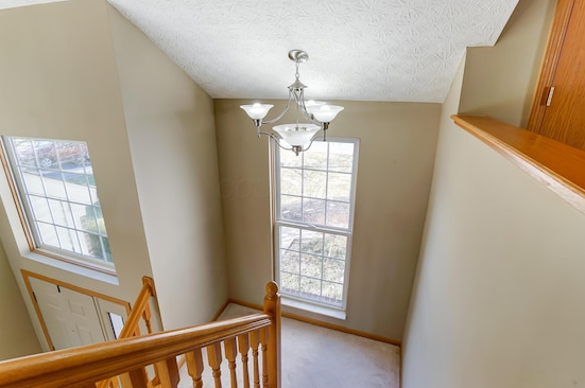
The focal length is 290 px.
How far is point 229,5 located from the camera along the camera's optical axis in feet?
5.18

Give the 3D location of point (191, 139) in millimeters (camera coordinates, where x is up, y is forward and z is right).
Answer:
(505, 2614, -931)

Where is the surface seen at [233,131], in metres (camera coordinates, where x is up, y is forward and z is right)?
(0.64, 2.92, -0.61)

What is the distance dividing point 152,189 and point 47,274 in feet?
5.21

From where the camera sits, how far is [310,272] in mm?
3298

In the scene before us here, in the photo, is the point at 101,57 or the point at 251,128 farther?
the point at 251,128

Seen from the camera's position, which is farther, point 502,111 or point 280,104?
point 280,104

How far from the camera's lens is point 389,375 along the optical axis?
2.79 m

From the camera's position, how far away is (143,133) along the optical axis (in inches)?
81.7

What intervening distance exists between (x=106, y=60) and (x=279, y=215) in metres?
2.06

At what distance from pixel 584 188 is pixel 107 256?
3.08 metres

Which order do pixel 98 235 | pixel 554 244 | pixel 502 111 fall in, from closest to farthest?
pixel 554 244, pixel 502 111, pixel 98 235

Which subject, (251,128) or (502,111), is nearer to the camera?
(502,111)

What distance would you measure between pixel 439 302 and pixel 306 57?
1.69 metres

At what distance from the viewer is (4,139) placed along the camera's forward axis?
245cm

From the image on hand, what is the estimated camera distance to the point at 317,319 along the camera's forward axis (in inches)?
130

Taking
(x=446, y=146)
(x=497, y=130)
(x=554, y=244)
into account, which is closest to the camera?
(x=554, y=244)

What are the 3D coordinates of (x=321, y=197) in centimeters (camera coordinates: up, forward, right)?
(-4, 298, 29)

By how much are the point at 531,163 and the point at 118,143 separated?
2221 mm

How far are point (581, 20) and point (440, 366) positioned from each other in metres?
1.62

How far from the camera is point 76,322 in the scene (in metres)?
2.90

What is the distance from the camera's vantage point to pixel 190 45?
2010 millimetres

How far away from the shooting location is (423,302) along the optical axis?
6.71 ft
